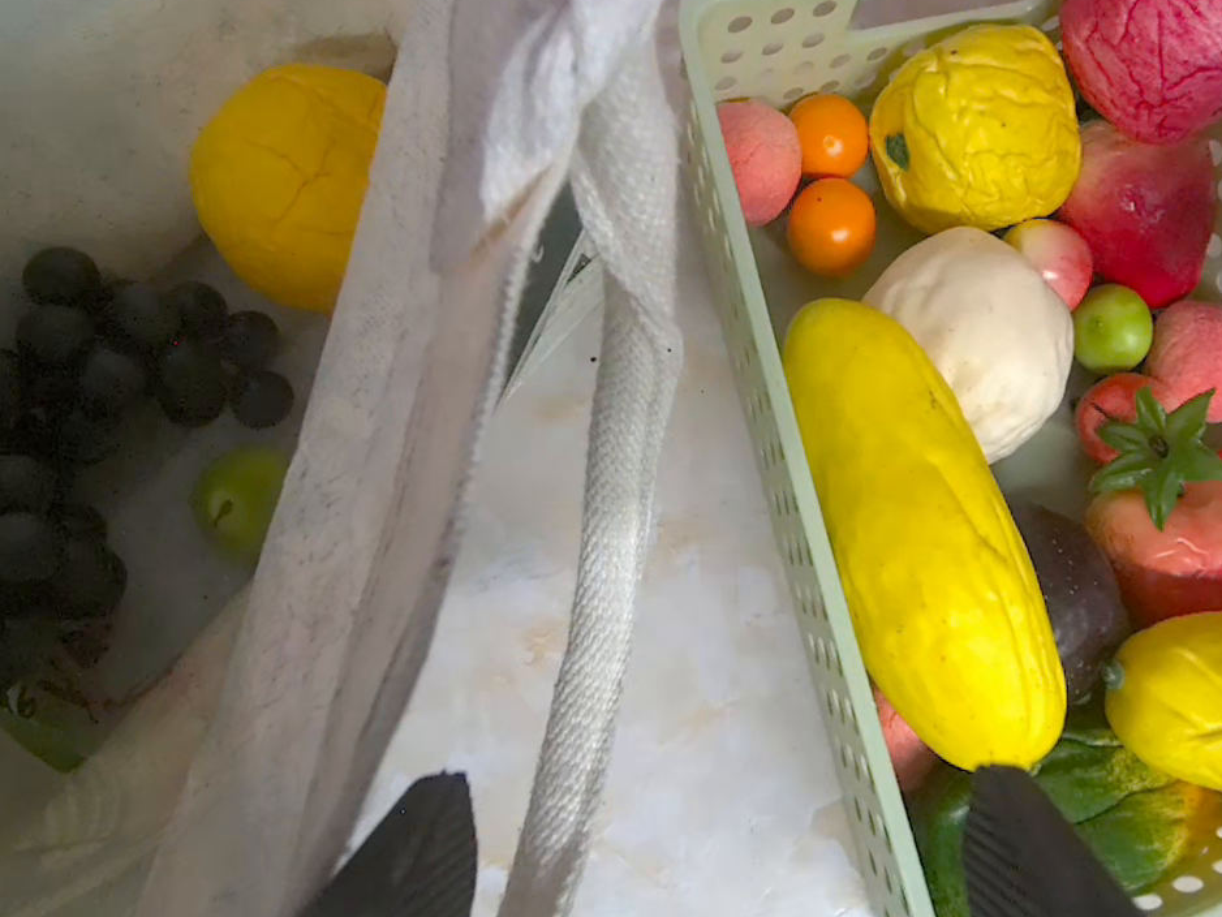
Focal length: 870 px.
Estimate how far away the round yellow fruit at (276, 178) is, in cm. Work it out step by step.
Physical size ≈ 6.4 cm
Edges: (252, 288), (303, 62)
Size in pixels = sqrt((303 - 252)^2 + (288 - 62)^2) = 232 px
Depth = focal length * physical size / size in pixels = 870 * 6.4 / 232 = 24.0 cm
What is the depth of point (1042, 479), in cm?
32.2
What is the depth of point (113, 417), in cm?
25.6
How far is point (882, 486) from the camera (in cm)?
22.9
